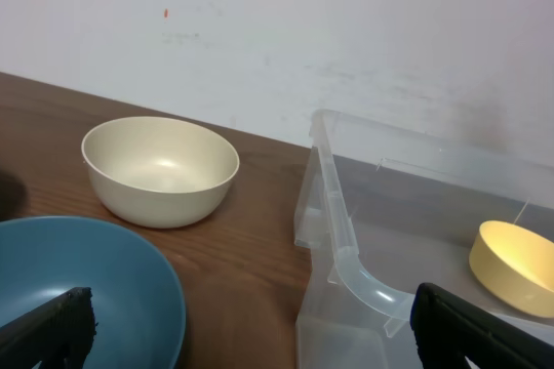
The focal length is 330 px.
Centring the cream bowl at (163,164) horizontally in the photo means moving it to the right.
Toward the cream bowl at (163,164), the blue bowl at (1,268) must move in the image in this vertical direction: up.
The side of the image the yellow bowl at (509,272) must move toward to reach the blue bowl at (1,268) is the left.
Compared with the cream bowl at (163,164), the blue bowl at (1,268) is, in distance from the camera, closer.
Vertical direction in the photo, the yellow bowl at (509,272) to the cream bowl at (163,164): up.
